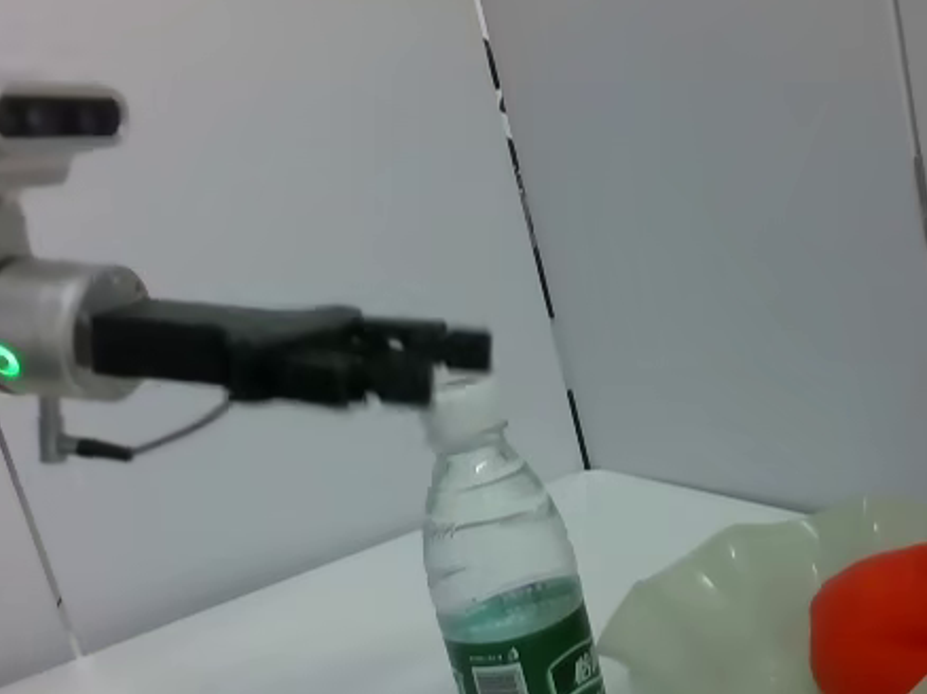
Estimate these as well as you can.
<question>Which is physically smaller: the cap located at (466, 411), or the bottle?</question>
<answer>The cap</answer>
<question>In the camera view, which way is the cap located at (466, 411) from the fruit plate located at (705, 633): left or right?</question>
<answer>Left</answer>
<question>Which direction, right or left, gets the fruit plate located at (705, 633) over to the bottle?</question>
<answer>Left</answer>
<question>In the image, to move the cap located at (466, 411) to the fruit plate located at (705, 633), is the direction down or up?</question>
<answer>Down</answer>
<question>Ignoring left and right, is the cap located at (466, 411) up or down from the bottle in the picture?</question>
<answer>Up</answer>
